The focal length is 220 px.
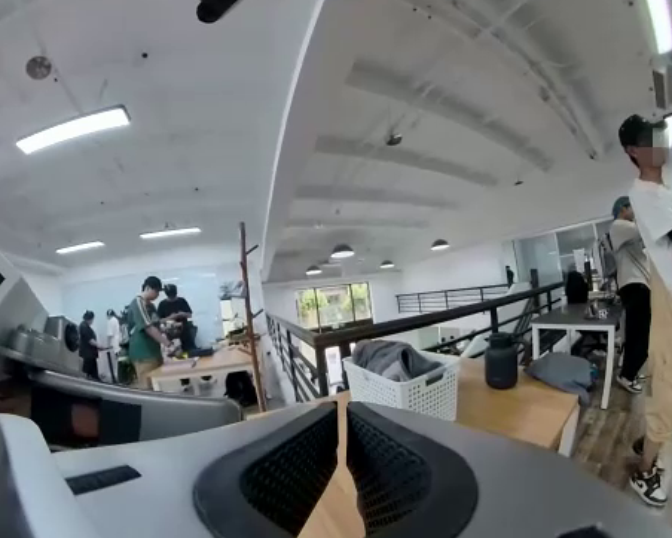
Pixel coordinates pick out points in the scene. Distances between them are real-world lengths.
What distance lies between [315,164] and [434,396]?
13.149 ft

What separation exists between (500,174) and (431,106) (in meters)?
3.09

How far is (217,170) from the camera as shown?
3.54 metres

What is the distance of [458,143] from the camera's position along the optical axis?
3513mm

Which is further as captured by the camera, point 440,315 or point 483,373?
point 440,315

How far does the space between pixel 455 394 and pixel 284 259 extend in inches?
259.02

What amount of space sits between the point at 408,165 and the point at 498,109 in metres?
1.87

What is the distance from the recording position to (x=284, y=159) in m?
1.44

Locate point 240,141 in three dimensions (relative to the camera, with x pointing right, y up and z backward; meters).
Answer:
(-1.409, 1.894, -2.999)

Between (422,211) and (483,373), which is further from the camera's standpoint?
(422,211)

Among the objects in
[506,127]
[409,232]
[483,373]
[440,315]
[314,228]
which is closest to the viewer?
[483,373]

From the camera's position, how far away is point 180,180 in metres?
3.52

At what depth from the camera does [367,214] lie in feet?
19.41

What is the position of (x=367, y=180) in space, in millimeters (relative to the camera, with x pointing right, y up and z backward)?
(652, 1845, -4521)

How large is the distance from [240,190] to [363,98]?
9.675 feet

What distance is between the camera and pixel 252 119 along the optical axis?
263.1cm

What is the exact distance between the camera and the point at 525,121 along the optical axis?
263.8cm

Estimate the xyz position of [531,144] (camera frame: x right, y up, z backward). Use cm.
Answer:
(364.3, 245.6, -317.4)

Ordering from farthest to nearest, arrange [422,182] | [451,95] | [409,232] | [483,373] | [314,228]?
[409,232], [314,228], [422,182], [451,95], [483,373]

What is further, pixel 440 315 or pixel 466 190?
pixel 466 190

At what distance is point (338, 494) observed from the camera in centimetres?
37.3

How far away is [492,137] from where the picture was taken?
3.09 m

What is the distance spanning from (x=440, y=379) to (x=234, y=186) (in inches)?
182.92
